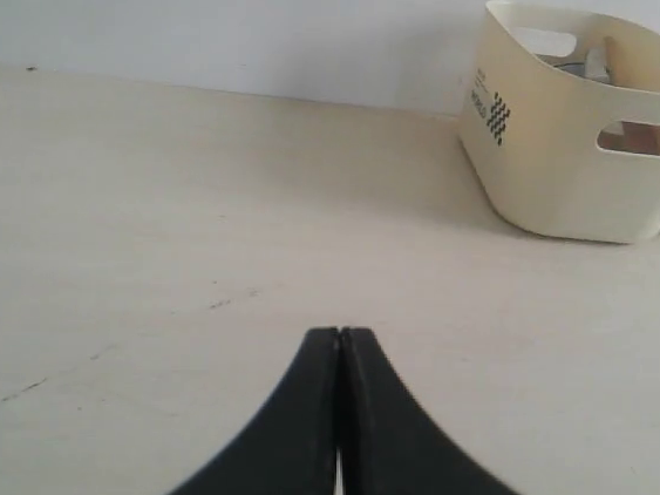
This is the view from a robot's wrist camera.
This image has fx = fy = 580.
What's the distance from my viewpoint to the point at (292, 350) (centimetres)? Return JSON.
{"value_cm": 35.5}

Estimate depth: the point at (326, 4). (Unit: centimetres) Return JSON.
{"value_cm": 59.6}

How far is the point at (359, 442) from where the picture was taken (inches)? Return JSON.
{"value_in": 3.1}

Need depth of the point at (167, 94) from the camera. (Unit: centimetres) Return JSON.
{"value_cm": 62.3}

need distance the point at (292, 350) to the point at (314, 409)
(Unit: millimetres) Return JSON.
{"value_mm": 273}

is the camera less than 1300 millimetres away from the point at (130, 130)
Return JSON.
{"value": true}

